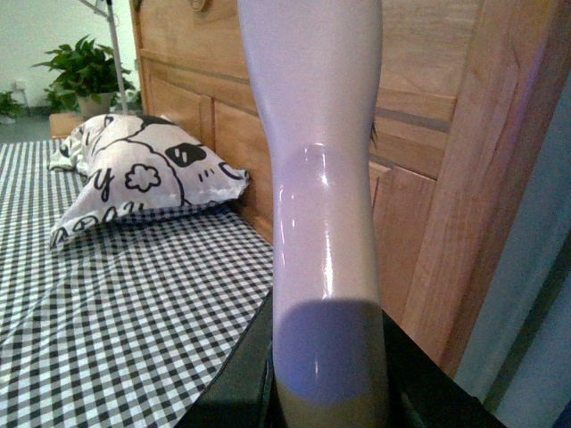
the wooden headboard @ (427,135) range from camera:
38.0 centimetres
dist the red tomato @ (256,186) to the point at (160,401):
Not visible
